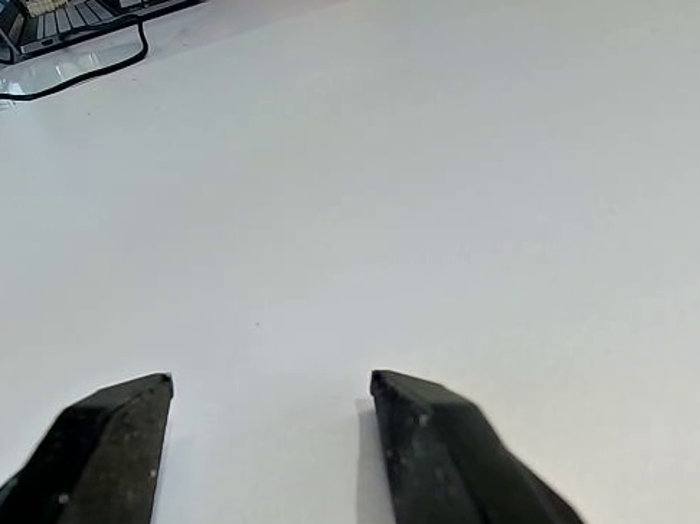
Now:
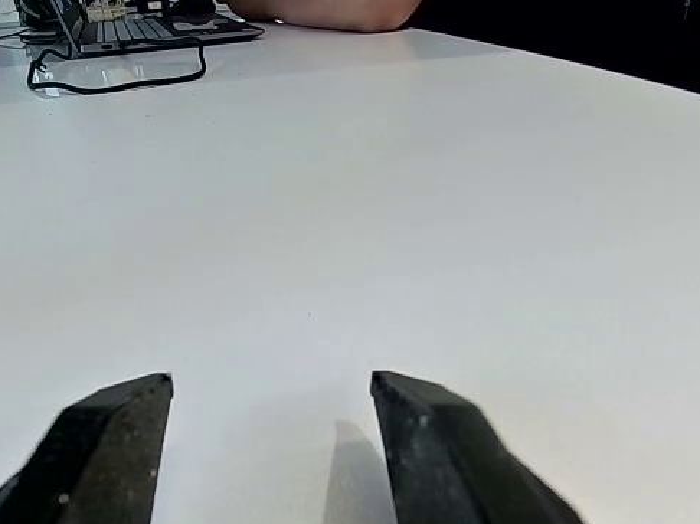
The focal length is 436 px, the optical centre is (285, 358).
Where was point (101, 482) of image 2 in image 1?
on the gripper
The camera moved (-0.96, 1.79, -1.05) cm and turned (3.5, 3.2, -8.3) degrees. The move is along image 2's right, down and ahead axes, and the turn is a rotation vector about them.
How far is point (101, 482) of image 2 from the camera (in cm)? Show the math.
In image 1: it moves with the camera, so can't triangulate
Depth by eye: about 6.7 cm
